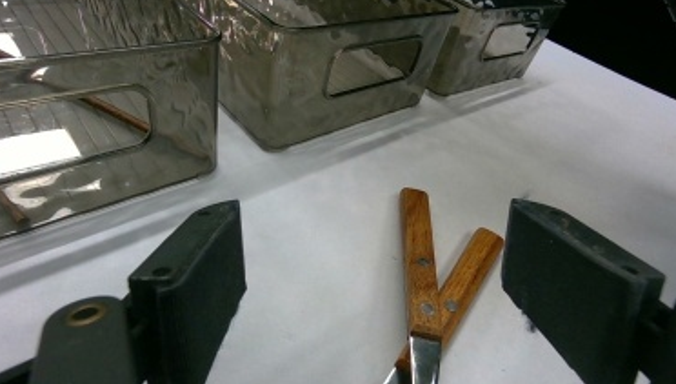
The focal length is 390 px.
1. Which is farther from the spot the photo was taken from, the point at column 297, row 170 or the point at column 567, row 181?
The point at column 567, row 181 is the more distant one.
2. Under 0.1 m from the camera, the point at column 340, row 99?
No
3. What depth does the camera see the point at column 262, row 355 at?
I'd say 0.148 m.
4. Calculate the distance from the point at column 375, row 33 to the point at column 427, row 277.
Looks like 0.141 m.
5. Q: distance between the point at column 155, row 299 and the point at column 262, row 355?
My estimate is 0.096 m.
